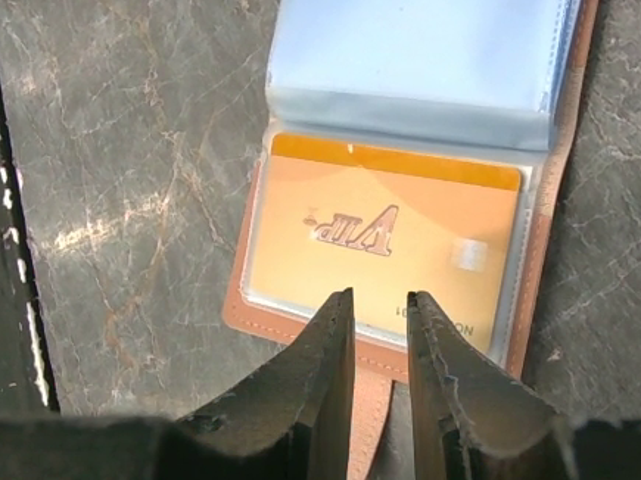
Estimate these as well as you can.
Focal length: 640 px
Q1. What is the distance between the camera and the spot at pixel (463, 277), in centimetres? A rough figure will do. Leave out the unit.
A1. 18

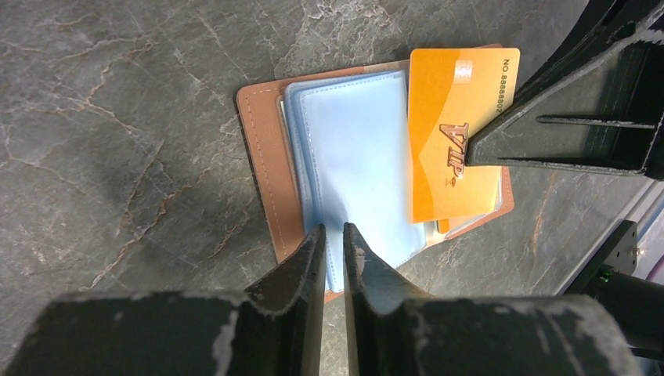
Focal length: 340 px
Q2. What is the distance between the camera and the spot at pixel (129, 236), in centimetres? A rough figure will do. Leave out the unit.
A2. 12

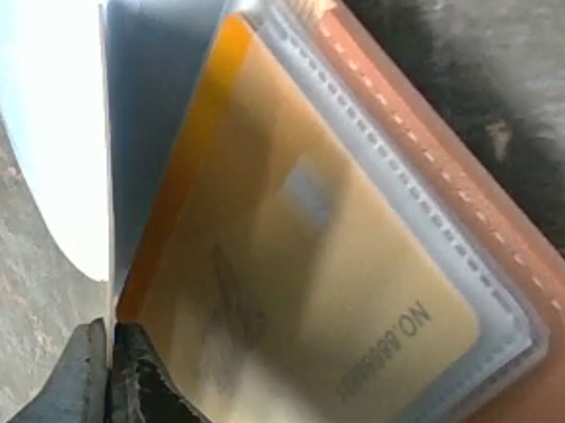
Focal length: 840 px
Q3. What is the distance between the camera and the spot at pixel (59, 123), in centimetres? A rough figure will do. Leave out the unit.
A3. 17

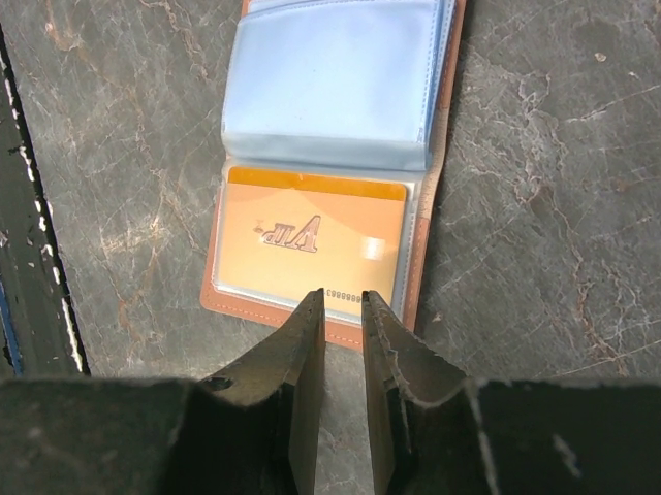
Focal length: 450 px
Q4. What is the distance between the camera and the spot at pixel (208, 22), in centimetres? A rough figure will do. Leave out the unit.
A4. 22

